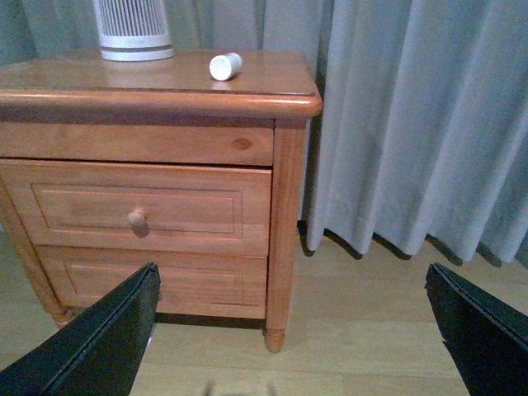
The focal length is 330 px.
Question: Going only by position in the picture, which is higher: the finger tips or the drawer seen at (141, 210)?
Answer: the drawer seen at (141, 210)

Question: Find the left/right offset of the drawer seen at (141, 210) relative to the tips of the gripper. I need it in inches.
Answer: 7.4 to the left

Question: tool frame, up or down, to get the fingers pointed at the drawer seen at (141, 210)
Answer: down

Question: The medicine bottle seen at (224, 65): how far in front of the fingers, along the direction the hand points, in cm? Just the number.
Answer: 37.2

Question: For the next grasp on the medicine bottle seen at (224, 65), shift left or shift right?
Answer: left

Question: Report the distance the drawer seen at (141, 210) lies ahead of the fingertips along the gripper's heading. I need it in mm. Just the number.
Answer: 328

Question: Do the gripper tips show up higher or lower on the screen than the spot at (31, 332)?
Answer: higher

